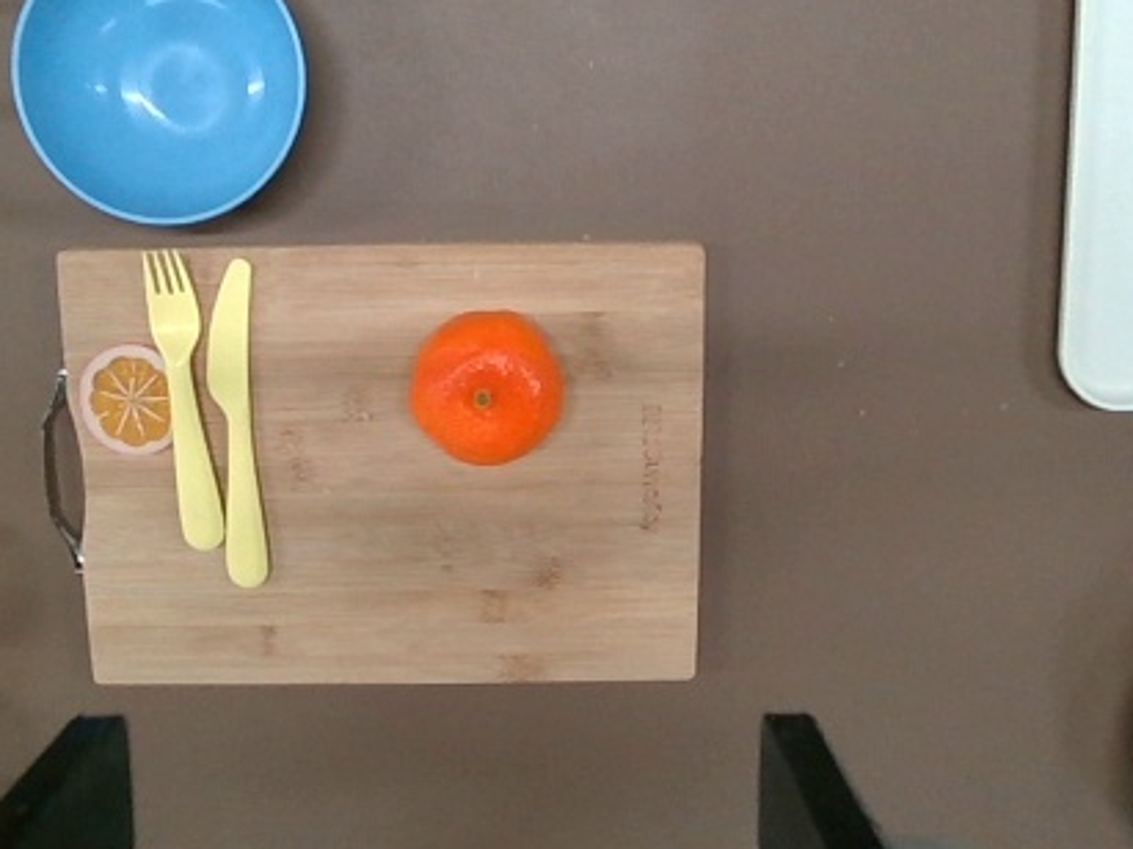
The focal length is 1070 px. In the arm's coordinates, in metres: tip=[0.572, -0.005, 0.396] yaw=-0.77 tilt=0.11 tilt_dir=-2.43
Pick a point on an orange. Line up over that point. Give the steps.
Orange: pixel (486, 390)
Spot straight below the gripper: (501, 318)
Gap right in the image ≈ -0.008 m
Gap up in the image ≈ -0.028 m
Image right, in the arm's axes = (cos(yaw), sin(yaw)) = (cos(-0.77), sin(-0.77)) = (0.718, -0.696)
Image up, in the arm's axes = (-sin(yaw), cos(yaw)) = (0.696, 0.718)
Move = gap right × image right + gap up × image up = -0.008 × (0.718, -0.696) + (-0.028) × (0.696, 0.718) = (-0.025, -0.015) m
New position = tip + move = (0.572, -0.005) + (-0.025, -0.015) = (0.547, -0.020) m
Distance to move = √((-0.025)² + (-0.015)²) = 0.029 m
Already lined up (within 0.02 m)? 0.029 ≥ 0.02, so no
